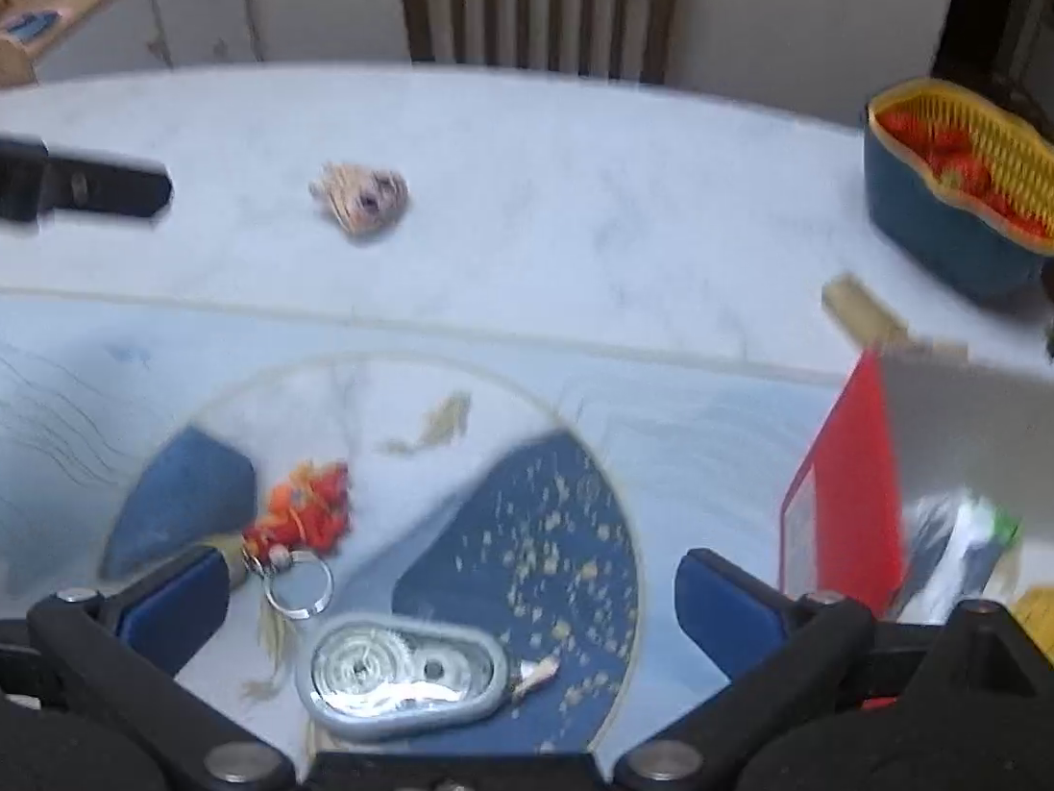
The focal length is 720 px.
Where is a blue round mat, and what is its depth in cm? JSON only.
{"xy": [530, 531], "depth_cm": 31.4}
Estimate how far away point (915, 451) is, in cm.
25.7
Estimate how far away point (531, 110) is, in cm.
53.5
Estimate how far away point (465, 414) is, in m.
0.36
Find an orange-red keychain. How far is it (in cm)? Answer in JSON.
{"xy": [305, 507], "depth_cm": 30.9}
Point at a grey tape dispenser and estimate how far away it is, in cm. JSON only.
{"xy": [405, 676], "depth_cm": 25.7}
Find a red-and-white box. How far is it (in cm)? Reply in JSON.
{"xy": [847, 503], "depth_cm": 22.4}
